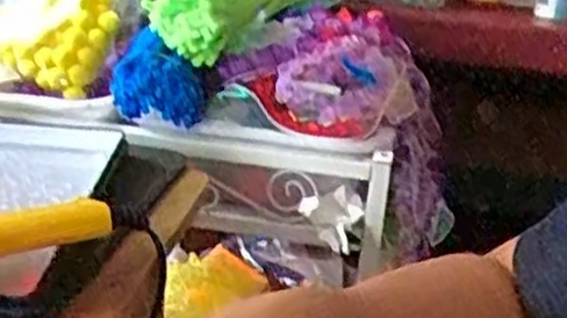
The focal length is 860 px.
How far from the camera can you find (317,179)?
28.65 inches

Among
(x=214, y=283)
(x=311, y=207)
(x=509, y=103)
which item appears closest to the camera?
(x=311, y=207)

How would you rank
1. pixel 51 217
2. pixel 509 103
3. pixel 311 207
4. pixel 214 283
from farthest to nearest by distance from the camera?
1. pixel 509 103
2. pixel 214 283
3. pixel 311 207
4. pixel 51 217

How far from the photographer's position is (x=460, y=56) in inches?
40.41

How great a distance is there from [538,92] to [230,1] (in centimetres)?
46.5

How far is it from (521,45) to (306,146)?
45.2 cm

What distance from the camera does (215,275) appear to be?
0.935 meters

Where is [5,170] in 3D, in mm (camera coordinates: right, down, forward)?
(-191, 8, 591)

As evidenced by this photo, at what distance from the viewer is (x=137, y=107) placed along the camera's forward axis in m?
0.711

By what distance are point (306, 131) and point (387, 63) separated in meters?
0.098

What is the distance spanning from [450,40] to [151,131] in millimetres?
451

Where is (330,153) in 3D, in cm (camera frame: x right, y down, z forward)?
(3.9, -0.4, 72.1)

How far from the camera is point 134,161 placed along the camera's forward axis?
0.607 m

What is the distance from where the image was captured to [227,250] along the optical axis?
0.990 meters

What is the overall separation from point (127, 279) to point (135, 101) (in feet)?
0.806

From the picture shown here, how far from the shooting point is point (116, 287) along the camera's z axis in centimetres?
49.1

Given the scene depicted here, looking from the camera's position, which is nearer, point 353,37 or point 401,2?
point 353,37

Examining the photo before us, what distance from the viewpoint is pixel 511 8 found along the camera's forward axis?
1065mm

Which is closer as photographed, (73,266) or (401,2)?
(73,266)

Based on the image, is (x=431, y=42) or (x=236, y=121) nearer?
(x=236, y=121)

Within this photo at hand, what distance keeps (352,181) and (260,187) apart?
78 mm

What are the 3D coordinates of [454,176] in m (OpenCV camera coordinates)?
(0.205, 0.021, 1.036)

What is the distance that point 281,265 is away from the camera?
99.3cm
